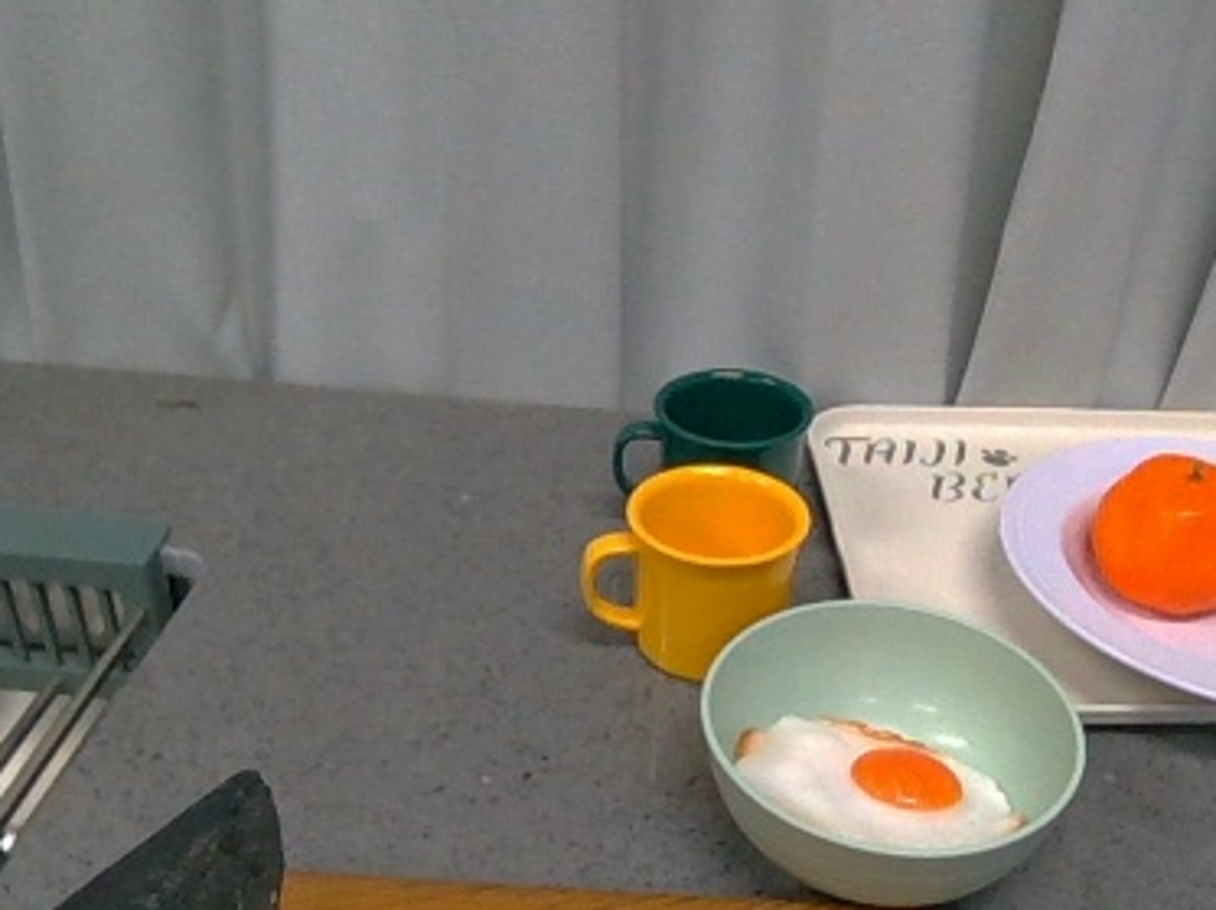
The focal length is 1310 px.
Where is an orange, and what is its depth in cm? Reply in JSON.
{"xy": [1175, 523], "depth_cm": 58.3}
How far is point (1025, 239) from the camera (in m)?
0.69
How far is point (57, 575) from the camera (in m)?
0.62
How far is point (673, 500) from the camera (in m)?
0.57
